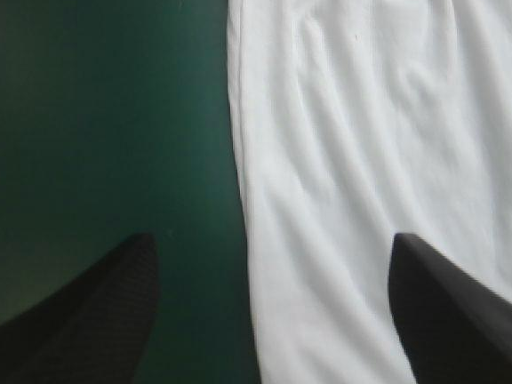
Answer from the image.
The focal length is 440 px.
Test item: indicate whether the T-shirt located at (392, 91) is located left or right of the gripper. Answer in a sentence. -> The side of the gripper that the T-shirt located at (392, 91) is on is the right.
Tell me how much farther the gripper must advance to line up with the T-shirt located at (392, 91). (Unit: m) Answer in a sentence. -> The approach depth from the fingertips to the T-shirt located at (392, 91) is about 0.161 m.
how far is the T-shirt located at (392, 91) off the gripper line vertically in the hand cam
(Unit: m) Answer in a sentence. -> Measured in the wrist cam image, the T-shirt located at (392, 91)'s vertical distance from the end effector's aim line is 0.010 m up.
